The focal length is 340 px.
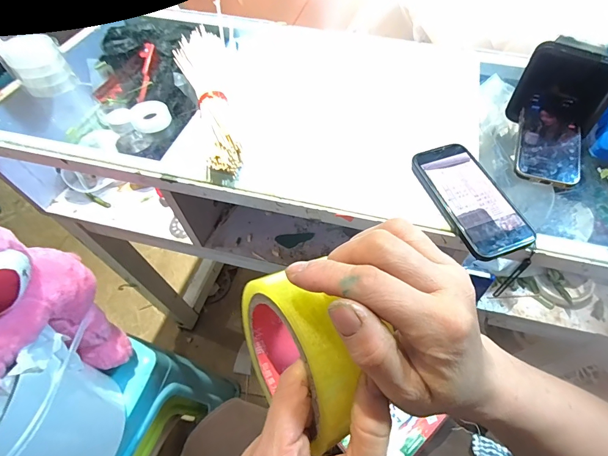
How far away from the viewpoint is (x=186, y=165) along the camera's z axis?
1.487 feet

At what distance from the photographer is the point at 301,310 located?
0.175m

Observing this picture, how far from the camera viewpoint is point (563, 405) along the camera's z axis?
19.9 cm

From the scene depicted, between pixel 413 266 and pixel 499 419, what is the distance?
4.56 inches

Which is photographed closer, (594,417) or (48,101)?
(594,417)

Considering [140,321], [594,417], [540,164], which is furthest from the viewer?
[140,321]

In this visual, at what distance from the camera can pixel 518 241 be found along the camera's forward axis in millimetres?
341

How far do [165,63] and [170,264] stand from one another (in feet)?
2.582

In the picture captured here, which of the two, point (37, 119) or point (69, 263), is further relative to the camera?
point (37, 119)

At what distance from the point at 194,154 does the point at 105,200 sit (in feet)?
0.946

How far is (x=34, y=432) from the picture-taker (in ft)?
1.419

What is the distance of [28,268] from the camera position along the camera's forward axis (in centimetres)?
43.7

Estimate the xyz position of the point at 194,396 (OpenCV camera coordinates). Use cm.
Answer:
(-23.1, 36.1, 76.5)

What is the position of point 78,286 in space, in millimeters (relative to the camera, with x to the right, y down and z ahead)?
(-308, 81, 511)

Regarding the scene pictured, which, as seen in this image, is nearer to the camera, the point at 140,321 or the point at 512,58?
the point at 512,58

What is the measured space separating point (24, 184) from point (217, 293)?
0.652 metres

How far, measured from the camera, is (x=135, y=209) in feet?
2.081

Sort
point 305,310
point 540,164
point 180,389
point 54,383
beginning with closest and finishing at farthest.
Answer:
point 305,310 < point 540,164 < point 54,383 < point 180,389

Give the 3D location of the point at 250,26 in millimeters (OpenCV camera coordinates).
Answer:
(-97, -378, 659)

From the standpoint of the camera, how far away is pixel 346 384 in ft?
0.545

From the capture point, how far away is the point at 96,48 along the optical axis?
0.683 m

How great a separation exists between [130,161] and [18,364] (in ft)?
0.847

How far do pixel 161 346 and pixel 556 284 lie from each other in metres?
1.029
